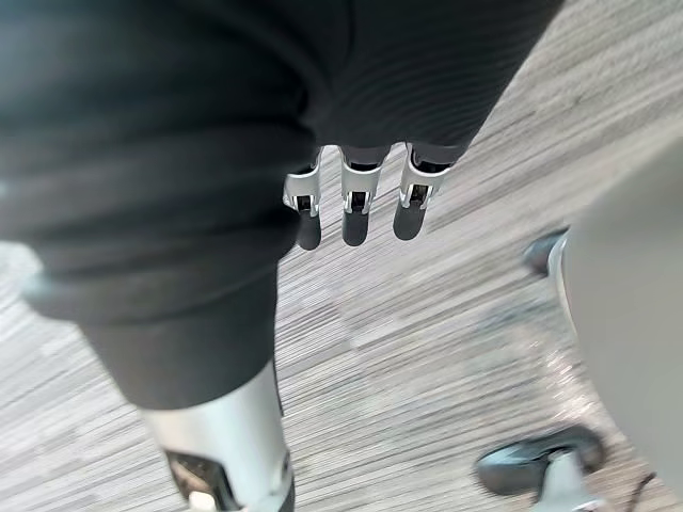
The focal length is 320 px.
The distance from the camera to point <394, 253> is 23.0 in.
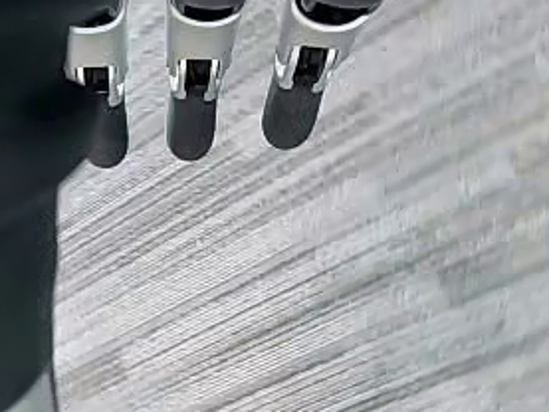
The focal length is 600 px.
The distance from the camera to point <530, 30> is 21.6 in.
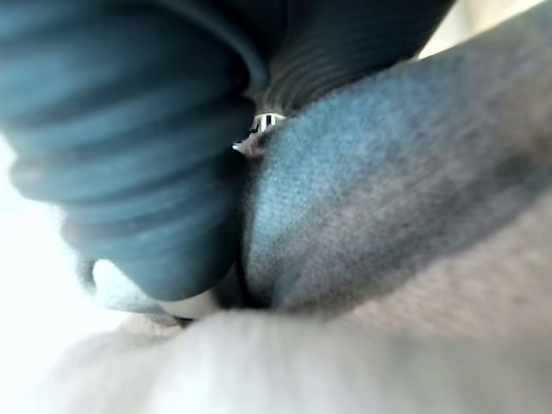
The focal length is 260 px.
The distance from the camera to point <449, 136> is 1.8 in.
